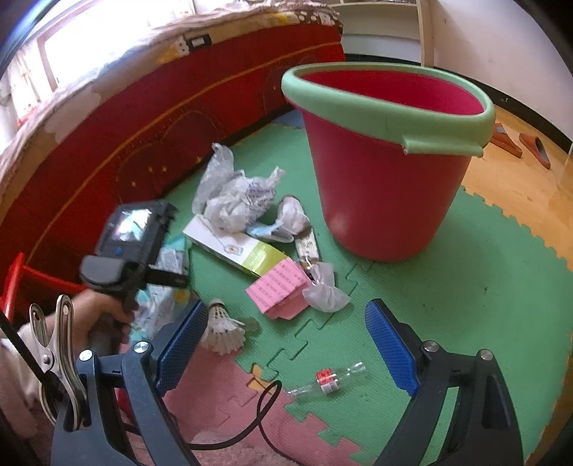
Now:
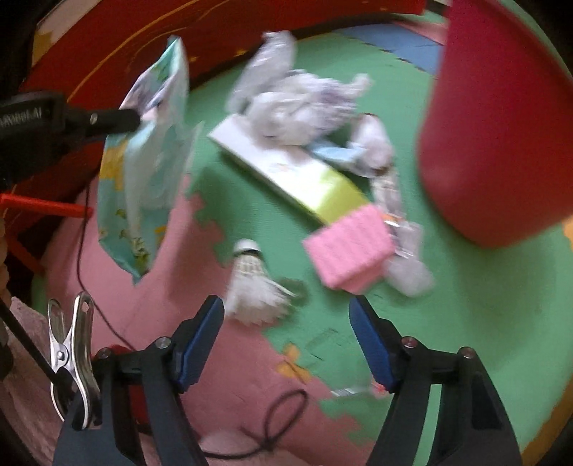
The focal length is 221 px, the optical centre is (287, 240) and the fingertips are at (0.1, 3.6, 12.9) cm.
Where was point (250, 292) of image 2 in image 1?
[220, 332]
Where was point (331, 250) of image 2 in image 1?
[263, 292]
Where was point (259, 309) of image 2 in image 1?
[228, 342]
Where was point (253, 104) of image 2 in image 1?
[208, 207]
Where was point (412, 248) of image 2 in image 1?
[322, 279]
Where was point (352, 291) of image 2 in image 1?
[289, 318]
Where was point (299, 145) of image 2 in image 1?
[241, 231]
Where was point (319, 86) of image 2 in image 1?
[247, 186]
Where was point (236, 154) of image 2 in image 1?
[202, 243]
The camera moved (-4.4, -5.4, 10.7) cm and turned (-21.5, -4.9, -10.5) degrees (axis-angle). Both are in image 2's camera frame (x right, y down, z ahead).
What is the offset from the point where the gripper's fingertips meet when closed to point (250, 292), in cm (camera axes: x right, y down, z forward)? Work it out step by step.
Match in image 1: (220, 332)
Lens distortion: too large to triangulate
Depth ≈ 18.0 cm
Right of the camera ≈ -3.1 cm
Down from the camera ≈ 4.4 cm
From the fingertips = (right, down, depth) − fingertips = (-3.1, 4.4, 18.0) − (0.1, 3.6, 12.9) = (-3.2, 0.8, 5.1) cm
Between the fingers? no
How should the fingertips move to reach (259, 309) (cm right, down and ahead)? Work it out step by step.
Match in image 1: (228, 342)
Lens distortion: too large to triangulate
Depth ≈ 18.2 cm
Right of the camera ≈ -2.4 cm
Down from the camera ≈ 5.9 cm
From the fingertips = (right, down, depth) − fingertips = (-2.4, 5.9, 18.2) − (0.1, 3.6, 12.9) = (-2.5, 2.3, 5.3) cm
Between the fingers? no
